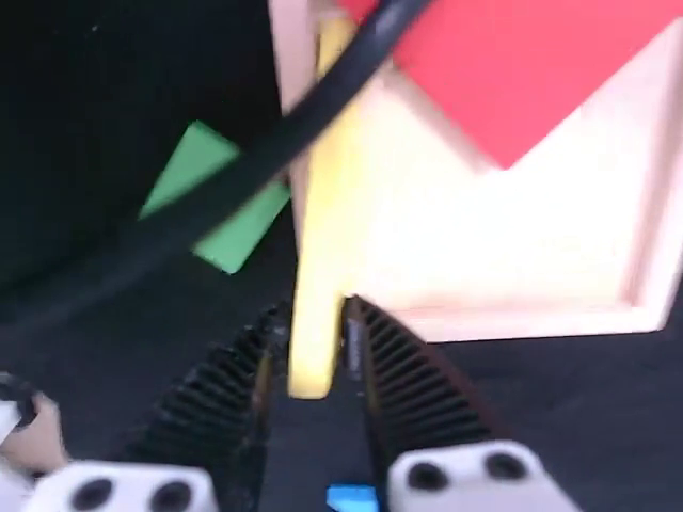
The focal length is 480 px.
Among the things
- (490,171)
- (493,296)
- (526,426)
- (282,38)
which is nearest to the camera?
(282,38)

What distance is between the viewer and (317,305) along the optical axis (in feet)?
0.403

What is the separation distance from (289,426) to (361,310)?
9.9 centimetres

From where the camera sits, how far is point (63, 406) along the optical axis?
0.195m

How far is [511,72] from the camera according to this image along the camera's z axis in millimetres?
128

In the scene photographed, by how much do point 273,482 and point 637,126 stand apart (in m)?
0.196

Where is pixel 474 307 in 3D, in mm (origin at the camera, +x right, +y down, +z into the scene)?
(49, 21, 172)

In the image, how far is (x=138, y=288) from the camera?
171 millimetres

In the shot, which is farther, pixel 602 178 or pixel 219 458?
pixel 602 178

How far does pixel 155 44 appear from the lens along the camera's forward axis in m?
0.133

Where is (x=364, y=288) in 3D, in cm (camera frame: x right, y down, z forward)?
(1.0, 1.4, 16.7)

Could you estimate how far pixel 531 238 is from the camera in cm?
16.0

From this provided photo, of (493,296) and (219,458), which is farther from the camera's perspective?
(493,296)

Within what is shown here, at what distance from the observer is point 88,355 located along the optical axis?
0.184 m

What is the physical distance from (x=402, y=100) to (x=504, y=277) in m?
0.071

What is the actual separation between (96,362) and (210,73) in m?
0.119

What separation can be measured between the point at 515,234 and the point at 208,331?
0.113 metres

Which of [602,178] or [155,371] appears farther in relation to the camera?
[155,371]

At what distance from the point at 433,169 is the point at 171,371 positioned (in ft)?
0.410

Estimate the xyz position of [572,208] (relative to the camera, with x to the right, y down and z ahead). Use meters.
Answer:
(0.075, -0.013, 0.155)

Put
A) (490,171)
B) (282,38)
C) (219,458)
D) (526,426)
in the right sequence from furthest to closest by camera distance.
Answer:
(526,426) > (490,171) > (282,38) > (219,458)

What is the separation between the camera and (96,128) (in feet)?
0.472

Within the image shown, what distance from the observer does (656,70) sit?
13.4 centimetres
